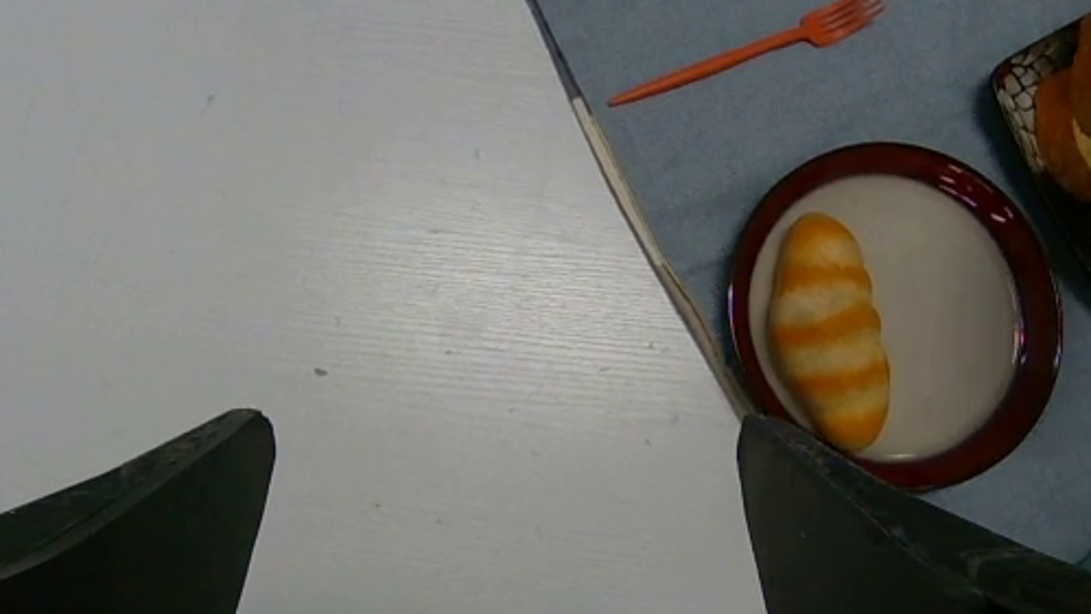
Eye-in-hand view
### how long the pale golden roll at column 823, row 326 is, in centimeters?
13.3 cm.

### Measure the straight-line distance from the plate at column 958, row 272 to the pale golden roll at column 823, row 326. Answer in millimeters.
117 mm.

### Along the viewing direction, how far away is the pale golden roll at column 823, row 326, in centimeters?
46.2 cm.

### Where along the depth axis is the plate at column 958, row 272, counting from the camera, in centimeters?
51.4 cm.

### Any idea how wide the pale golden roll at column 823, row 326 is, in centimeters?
5.9 cm.

